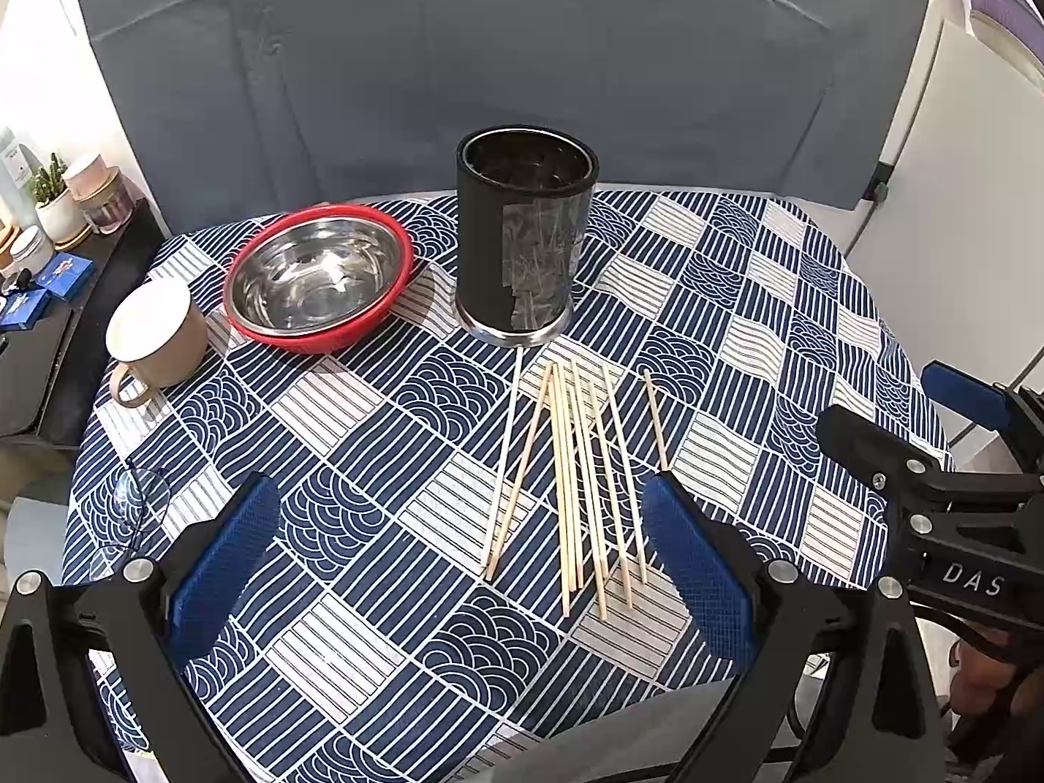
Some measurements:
After the wrist spins the camera 360 degrees about its viewing axis, where does the tan mug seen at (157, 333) appear, left or right?
Answer: left
In a top-bottom mirrored copy of this photo, which side shows the tan mug, right or left?
Answer: left
